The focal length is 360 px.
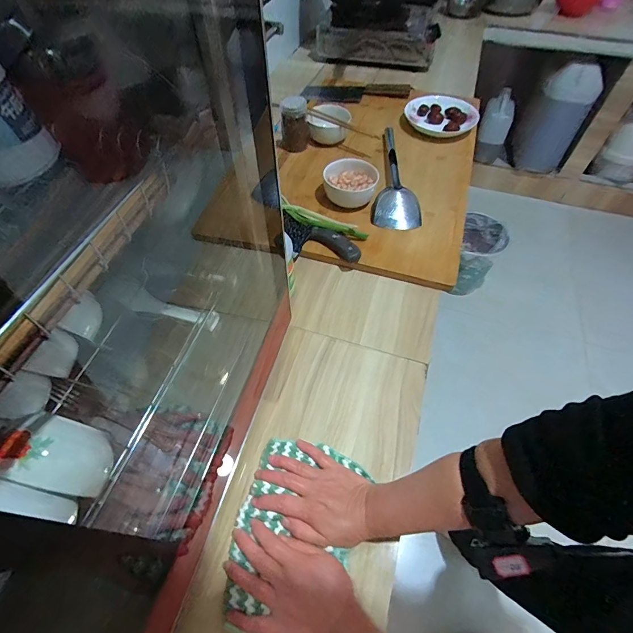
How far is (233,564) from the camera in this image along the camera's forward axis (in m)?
0.397

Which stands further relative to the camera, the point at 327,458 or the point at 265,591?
the point at 327,458

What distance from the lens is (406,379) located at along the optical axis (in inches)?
20.92

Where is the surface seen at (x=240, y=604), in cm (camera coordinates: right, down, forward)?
(-7.9, 30.1, 37.5)

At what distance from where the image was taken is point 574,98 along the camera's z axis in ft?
4.866

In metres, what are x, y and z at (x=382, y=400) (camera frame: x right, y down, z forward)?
(0.096, 0.123, 0.524)

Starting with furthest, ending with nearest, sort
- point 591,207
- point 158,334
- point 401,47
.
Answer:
point 591,207
point 401,47
point 158,334

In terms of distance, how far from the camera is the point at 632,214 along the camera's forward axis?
172.7 cm

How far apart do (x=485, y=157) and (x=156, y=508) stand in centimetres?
187.0

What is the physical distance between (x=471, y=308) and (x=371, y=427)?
1.149 metres

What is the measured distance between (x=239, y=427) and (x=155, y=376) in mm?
160

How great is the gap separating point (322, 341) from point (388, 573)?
0.304 metres

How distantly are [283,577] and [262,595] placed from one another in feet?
0.096

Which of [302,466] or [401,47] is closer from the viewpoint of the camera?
[302,466]

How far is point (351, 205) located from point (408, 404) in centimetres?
40.0

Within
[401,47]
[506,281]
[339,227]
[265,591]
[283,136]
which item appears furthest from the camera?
[506,281]

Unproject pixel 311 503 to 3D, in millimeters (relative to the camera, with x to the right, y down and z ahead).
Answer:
(-6, 214, 412)

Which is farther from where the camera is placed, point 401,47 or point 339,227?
point 401,47

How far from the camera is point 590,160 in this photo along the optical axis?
160.9 centimetres

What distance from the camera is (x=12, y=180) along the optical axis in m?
0.314

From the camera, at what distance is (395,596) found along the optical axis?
3.130 feet

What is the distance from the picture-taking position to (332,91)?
3.297 ft

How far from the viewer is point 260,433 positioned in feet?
1.612
